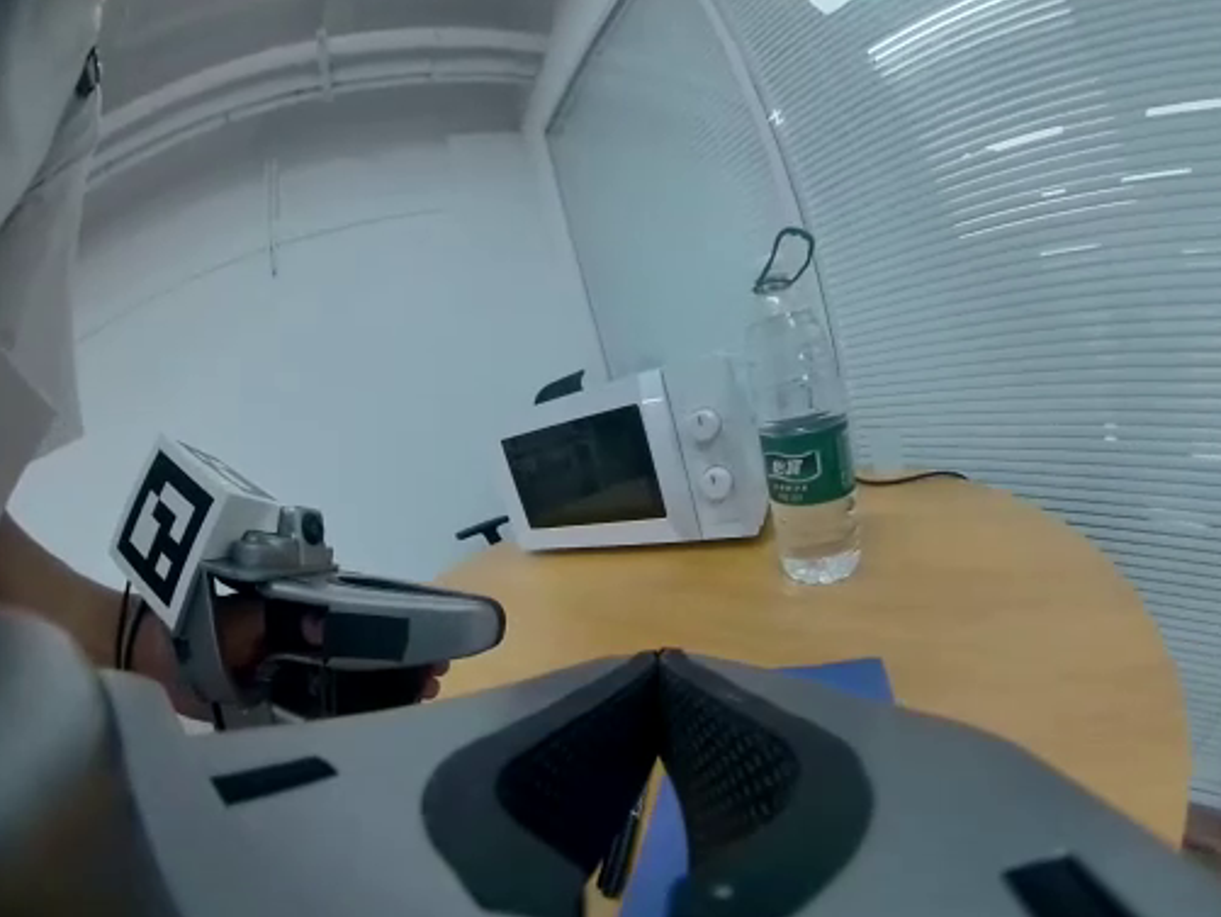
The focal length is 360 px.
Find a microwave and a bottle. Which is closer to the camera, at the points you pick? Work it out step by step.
Microwave: at (643, 458), depth ≈ 50.0 cm
Bottle: at (794, 368), depth ≈ 31.1 cm
Compare the depths: 31.1 < 50.0
Answer: bottle
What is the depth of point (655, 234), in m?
1.090
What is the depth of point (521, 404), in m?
1.659
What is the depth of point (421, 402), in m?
1.427
